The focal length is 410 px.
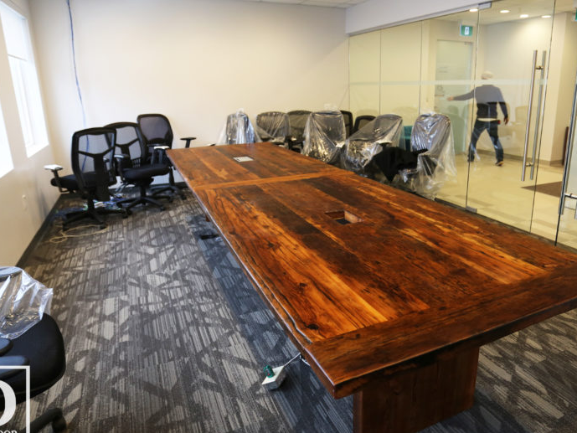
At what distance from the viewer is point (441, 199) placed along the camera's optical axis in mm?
4759

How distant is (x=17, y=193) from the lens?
3.79 m

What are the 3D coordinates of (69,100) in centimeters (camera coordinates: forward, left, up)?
(551, 276, 150)

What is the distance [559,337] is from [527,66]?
2515mm

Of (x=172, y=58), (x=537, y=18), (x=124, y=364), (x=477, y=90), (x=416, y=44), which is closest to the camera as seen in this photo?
(x=124, y=364)

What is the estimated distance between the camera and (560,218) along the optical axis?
9.70ft

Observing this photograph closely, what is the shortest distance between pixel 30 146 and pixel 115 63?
4.92 ft

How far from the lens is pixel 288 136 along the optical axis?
235 inches

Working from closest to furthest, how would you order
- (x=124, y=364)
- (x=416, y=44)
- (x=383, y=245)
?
(x=383, y=245) → (x=124, y=364) → (x=416, y=44)

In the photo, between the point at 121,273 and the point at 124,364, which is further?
the point at 121,273

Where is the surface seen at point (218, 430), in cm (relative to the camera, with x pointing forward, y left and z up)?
(182, 28, -91)

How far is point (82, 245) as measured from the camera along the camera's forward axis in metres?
4.09

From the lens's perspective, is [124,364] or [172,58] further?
[172,58]

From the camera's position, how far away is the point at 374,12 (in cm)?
557

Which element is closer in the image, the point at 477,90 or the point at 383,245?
the point at 383,245

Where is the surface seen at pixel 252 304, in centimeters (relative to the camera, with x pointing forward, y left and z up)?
(283, 23, -59)

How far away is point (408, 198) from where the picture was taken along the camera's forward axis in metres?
2.31

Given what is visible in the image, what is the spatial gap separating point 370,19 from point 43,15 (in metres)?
4.16

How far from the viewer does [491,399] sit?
1817mm

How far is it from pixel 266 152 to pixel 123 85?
104 inches

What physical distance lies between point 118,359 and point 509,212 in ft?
12.3

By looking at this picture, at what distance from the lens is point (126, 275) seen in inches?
134

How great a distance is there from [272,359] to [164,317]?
869mm
